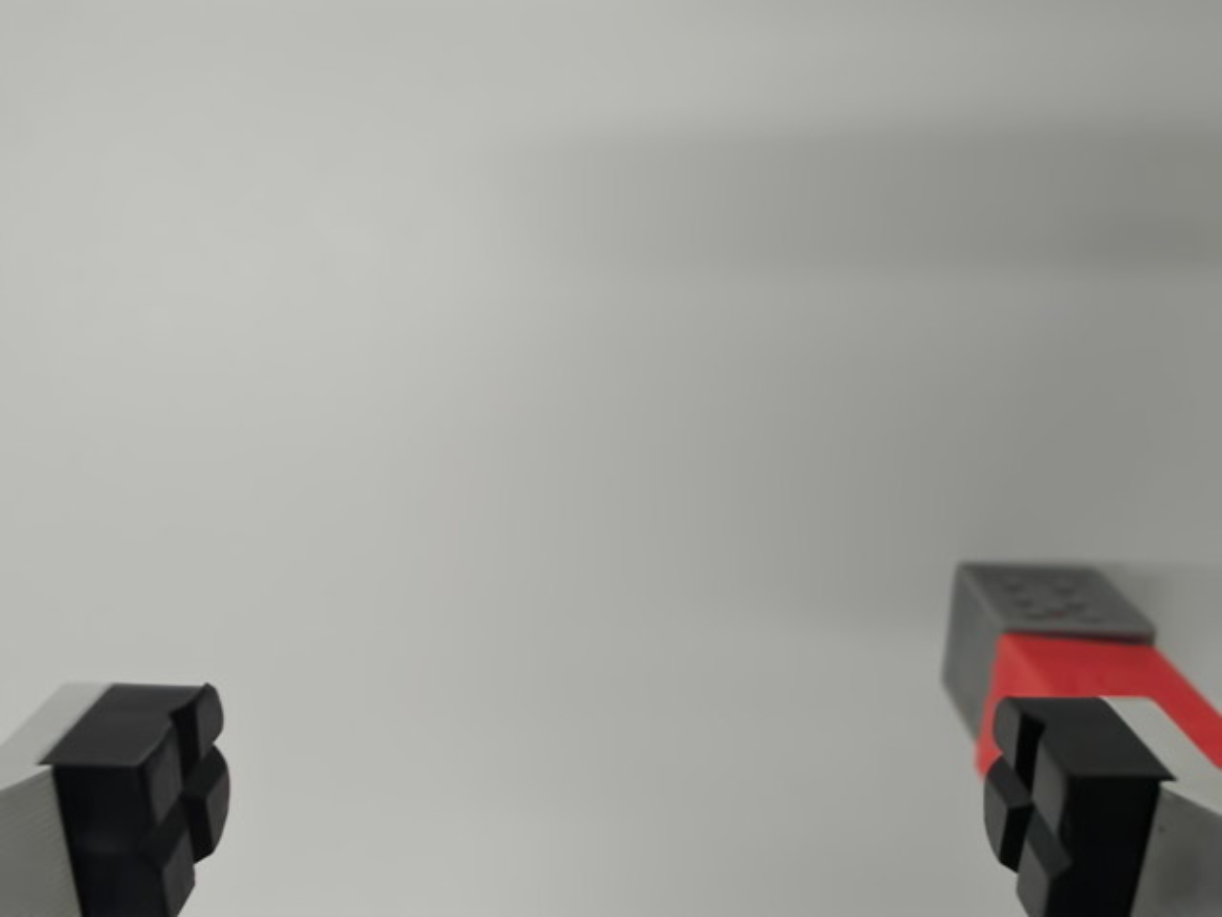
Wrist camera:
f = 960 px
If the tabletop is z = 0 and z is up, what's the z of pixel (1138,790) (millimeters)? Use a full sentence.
Pixel (1138,790) is 284 millimeters above the tabletop.
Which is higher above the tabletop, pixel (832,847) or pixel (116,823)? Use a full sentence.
The one that's higher is pixel (116,823).
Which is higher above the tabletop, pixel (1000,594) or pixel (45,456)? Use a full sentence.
Of pixel (1000,594) and pixel (45,456), pixel (1000,594) is higher.
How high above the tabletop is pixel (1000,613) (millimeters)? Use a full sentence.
Relative to the tabletop, the height of pixel (1000,613) is 43 millimeters.
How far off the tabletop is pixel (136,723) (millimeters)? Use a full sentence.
Relative to the tabletop, the height of pixel (136,723) is 280 millimeters.
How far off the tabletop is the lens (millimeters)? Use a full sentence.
The lens's height over the tabletop is 363 millimeters.
